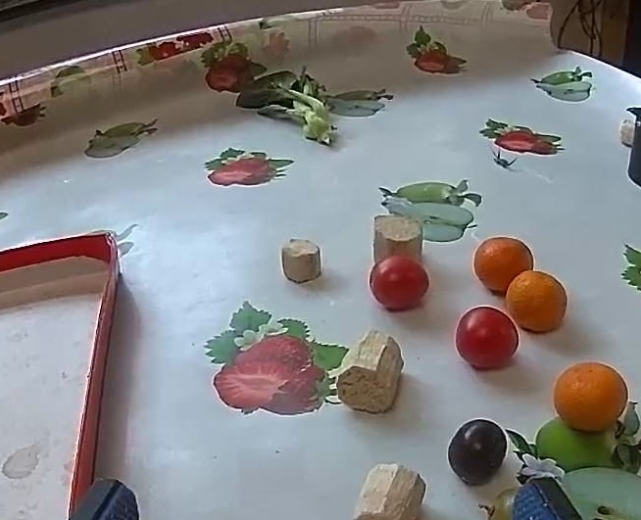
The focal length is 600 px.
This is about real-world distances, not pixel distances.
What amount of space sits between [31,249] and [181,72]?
1.278 feet

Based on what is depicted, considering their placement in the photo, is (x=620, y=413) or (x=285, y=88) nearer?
(x=620, y=413)

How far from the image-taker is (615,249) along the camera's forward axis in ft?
1.287

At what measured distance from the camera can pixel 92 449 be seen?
0.853 ft

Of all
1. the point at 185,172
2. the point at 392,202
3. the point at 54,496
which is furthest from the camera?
the point at 185,172

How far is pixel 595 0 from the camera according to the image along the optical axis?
144.9 centimetres

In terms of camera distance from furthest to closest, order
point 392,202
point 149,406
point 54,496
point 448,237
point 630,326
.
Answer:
1. point 392,202
2. point 448,237
3. point 630,326
4. point 149,406
5. point 54,496

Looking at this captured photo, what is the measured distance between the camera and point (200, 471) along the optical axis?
0.261 m

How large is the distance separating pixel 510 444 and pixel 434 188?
261 mm

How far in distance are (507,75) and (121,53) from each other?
1.562 ft

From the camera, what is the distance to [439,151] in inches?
21.20

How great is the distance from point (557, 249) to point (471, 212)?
74 mm

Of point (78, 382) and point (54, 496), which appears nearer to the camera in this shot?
point (54, 496)

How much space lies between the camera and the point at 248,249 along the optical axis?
418 mm

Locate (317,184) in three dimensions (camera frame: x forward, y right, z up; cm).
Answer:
(49.6, -0.3, 6.2)

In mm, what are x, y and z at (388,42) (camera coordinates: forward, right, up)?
(764, 89, 290)

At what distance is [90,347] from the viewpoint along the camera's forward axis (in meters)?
0.338

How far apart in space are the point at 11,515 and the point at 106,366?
0.106 m

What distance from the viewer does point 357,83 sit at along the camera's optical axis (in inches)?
28.27

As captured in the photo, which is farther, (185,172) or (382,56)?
(382,56)

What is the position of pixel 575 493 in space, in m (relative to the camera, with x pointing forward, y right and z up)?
(0.235, 0.113, -0.100)

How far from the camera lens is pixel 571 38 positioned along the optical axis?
1522mm

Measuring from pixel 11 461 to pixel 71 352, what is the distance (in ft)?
0.277
